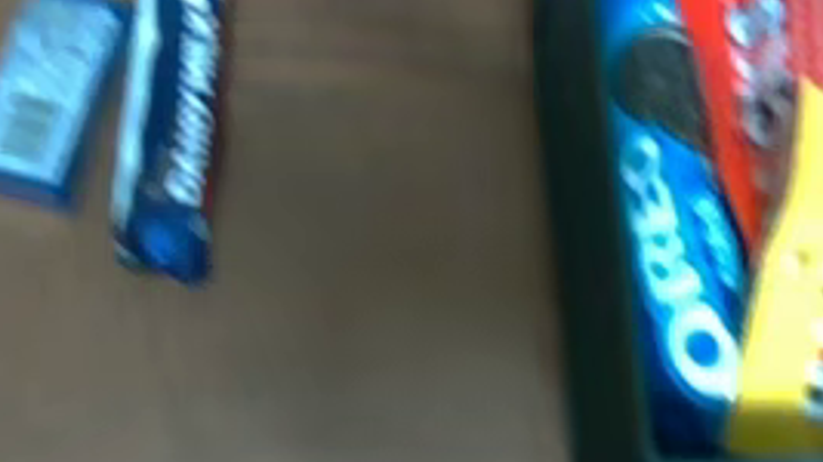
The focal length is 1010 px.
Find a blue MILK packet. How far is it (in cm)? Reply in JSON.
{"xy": [167, 137], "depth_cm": 35.0}
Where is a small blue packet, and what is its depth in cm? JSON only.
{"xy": [66, 35], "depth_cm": 36.2}
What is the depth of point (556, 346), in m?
0.353
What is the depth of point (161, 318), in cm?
36.1
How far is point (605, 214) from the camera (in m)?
0.289
